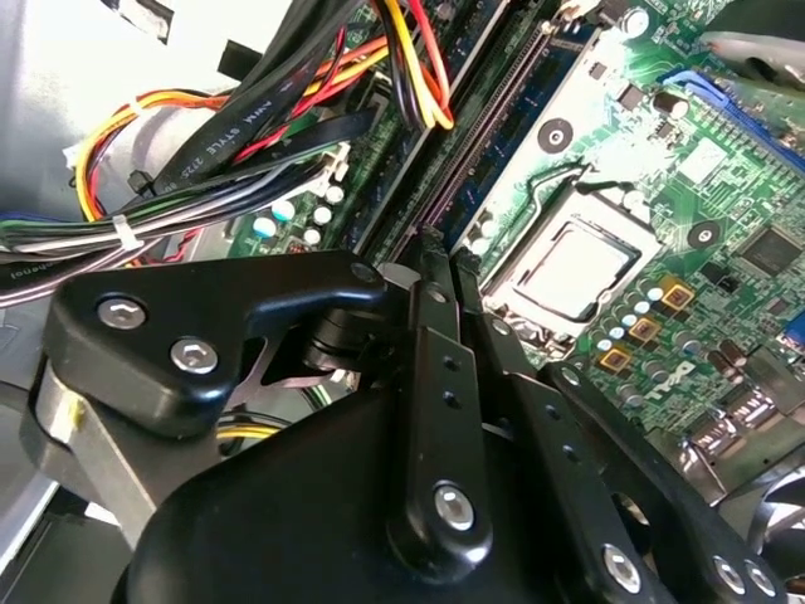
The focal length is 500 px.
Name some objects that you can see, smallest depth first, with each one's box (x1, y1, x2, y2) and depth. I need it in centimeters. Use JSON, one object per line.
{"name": "bundled power cable", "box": [0, 0, 453, 307], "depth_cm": 11.4}
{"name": "blue cable", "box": [658, 68, 805, 176], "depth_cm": 14.6}
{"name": "green motherboard", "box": [230, 0, 805, 435], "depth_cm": 18.5}
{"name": "bundled power cable", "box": [301, 385, 332, 411], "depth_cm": 21.7}

